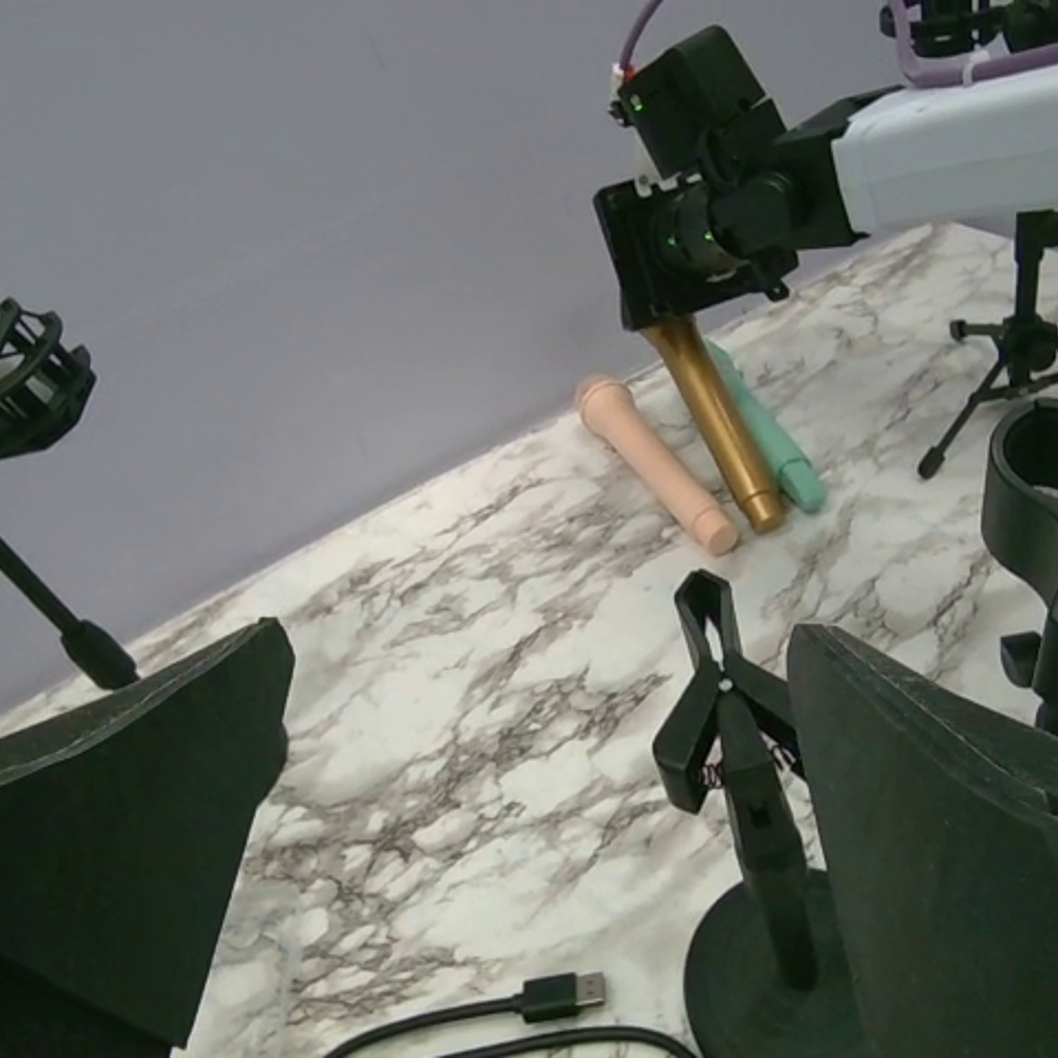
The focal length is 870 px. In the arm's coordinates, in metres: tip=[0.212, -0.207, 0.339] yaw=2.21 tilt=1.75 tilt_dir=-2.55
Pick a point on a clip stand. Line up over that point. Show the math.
Clip stand: pixel (768, 990)
Where the gripper would land: below the picture
Error right in the picture ≈ 0.016 m
Error up in the picture ≈ 0.065 m
Picture right, in the arm's axes = (cos(yaw), sin(yaw)) = (cos(2.21), sin(2.21)) = (-0.597, 0.803)
Picture up, in the arm's axes = (-sin(yaw), cos(yaw)) = (-0.803, -0.597)
Move = error right * picture right + error up * picture up = 0.016 * (-0.597, 0.803) + 0.065 * (-0.803, -0.597) = (-0.062, -0.026) m
Target = tip + move = (0.212, -0.207) + (-0.062, -0.026) = (0.150, -0.233) m
Distance to move = sqrt((-0.062)^2 + (-0.026)^2) = 0.067 m
Lined up before the move (within 0.02 m)? 0.067 >= 0.02, so no
